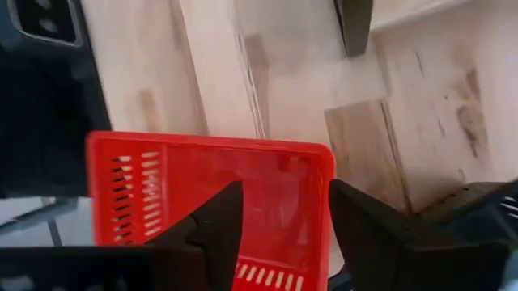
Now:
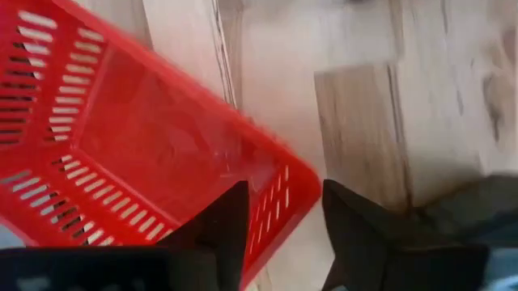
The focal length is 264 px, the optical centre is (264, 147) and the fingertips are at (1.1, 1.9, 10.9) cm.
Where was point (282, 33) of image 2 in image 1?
[298, 83]
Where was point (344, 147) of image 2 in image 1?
[351, 168]
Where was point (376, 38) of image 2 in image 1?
[369, 82]
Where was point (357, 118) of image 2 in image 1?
[360, 143]
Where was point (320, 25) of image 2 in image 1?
[326, 76]
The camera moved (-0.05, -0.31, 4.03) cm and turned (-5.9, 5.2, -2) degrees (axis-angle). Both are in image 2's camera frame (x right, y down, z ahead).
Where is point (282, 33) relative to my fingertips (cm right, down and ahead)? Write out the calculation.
In image 1: (298, 83)
Lens distortion: small
Corrected for the turn = (298, 83) rotated by (5.9, -5.2, 2) degrees = (277, 55)
Parallax in y = 55 - 33 = 22 px
Pixels from centre = 55 - 147 = -92 px
Depth = (focal length × move down - pixels from centre × move ahead) / parallax = (264 × (-0.31) - (-92) × 4.03) / 22 = (-81.84 - (-370.76)) / 22 = 288.92 / 22 = 13.1 cm
Right of the camera = (x - centre x) × depth / focal length = (282 - 264) × 13.1 / 264 = 0.9 cm
Down from the camera = (y - centre y) × depth / focal length = (33 - 147) × 13.1 / 264 = -5.7 cm
From the fingertips = (right, down, depth) - fingertips = (0.9, -5.7, 13.1) - (1.1, 1.9, 10.9) = (-0.2, -7.6, 2.2) cm
Would closing now pinch that exact spot? no
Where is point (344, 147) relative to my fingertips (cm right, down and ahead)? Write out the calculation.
In image 1: (351, 168)
Lens distortion: small
Corrected for the turn = (351, 168) rotated by (5.9, -5.2, 2) degrees = (325, 143)
Parallax in x = 325 - 344 = -19 px
Pixels from centre = 325 - 264 = 61 px
Depth = (focal length × move right - pixels from centre × move ahead) / parallax = (264 × (-0.05) - 61 × 4.03) / (-19) = (-13.2 - 245.83) / (-19) = -259.03 / (-19) = 13.6 cm
Right of the camera = (x - centre x) × depth / focal length = (344 - 264) × 13.6 / 264 = 4.1 cm
Down from the camera = (y - centre y) × depth / focal length = (147 - 147) × 13.6 / 264 = 0.0 cm
From the fingertips = (right, down, depth) - fingertips = (4.1, 0.0, 13.6) - (1.1, 1.9, 10.9) = (3.0, -1.9, 2.7) cm
Would closing now pinch that exact spot? no
